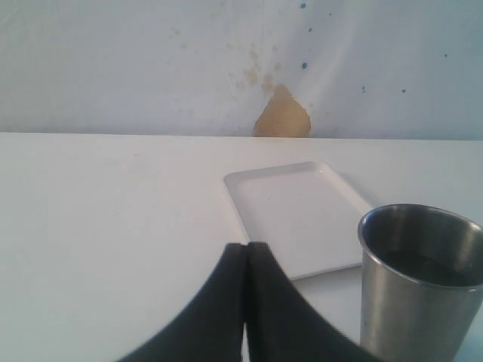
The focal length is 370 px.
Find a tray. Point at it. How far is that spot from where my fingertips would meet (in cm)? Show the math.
Where the fingertips would meet: at (245, 263), depth ≈ 12.0 cm
Tray: at (298, 214), depth ≈ 51.2 cm
Ahead = object depth − fingertip depth = 51.2 − 12.0 = 39.2 cm
Right of the fingertips ≈ 7.8 cm
Down from the fingertips ≈ 3.7 cm
Total distance = √(ahead² + right² + down²) = √(39.2² + 7.8² + 3.7²) = 40.1 cm
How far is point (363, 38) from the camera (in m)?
0.683
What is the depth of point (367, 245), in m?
0.242
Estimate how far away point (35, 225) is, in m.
0.493
